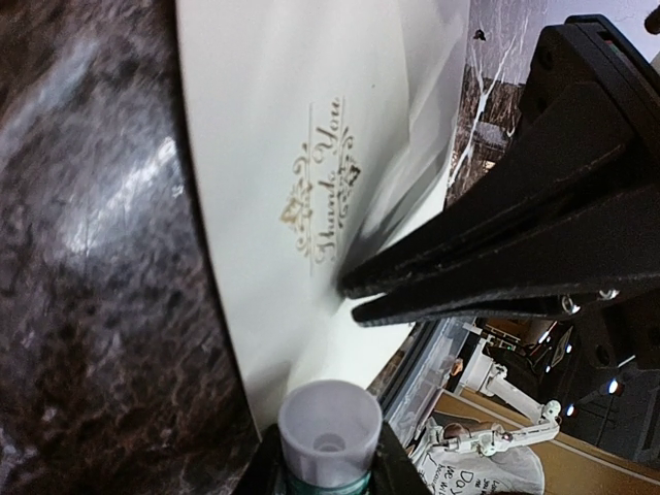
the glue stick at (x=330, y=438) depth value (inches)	2.8
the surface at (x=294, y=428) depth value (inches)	2.8
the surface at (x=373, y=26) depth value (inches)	2.4
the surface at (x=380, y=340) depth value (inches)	5.5
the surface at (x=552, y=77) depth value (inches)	3.0
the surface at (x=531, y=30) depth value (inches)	9.9
